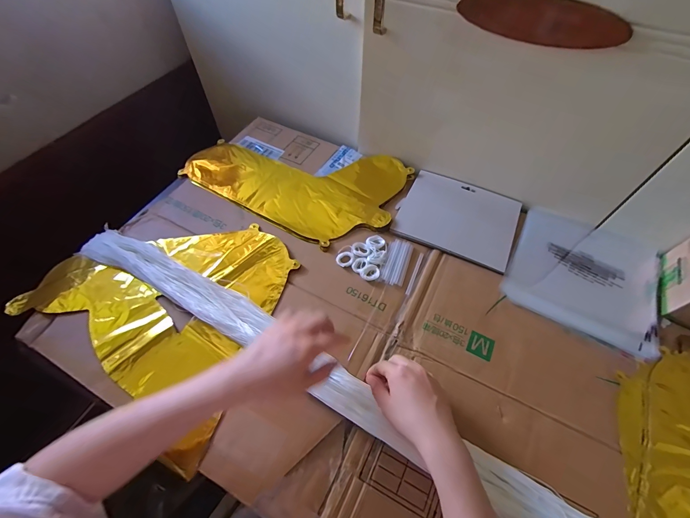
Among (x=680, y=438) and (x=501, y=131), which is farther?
(x=501, y=131)

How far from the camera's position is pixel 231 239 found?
546 millimetres

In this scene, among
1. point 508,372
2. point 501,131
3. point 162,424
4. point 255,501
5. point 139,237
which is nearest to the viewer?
point 162,424

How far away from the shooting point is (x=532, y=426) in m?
0.403

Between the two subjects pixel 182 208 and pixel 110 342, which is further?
pixel 182 208

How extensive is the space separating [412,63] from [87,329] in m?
0.688

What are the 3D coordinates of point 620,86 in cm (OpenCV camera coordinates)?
(45.0, -28.1, 53.4)

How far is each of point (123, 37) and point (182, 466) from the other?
3.279 ft

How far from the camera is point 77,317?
480mm

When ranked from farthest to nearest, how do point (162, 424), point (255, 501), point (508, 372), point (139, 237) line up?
point (139, 237) → point (508, 372) → point (255, 501) → point (162, 424)

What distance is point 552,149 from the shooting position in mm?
616

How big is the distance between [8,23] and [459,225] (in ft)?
3.029

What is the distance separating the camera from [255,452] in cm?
38.4

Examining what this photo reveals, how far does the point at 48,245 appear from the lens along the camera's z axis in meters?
0.864

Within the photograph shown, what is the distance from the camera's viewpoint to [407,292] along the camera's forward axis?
0.497 m

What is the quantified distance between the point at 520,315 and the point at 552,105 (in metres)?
0.397

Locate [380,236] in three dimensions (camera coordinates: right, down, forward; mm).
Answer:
(59, -38, 547)

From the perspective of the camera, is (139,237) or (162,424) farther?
(139,237)

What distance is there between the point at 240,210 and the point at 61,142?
1.768ft

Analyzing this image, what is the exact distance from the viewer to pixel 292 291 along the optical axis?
1.621ft

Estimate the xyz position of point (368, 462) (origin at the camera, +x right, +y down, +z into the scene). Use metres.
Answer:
(0.028, 0.239, 0.385)

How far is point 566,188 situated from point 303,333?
570 millimetres

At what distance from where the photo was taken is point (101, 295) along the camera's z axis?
1.618 ft
